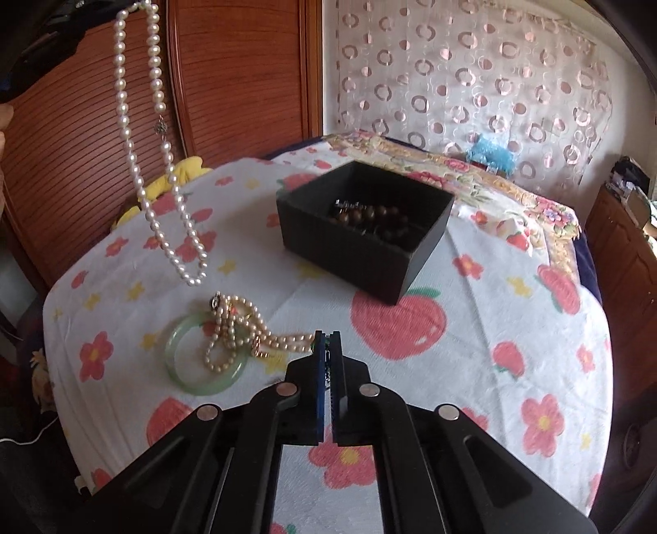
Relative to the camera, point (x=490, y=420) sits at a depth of five inches.
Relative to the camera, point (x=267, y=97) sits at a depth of thirty-six inches.
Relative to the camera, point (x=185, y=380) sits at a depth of six inches.
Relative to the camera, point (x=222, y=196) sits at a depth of thirteen inches.
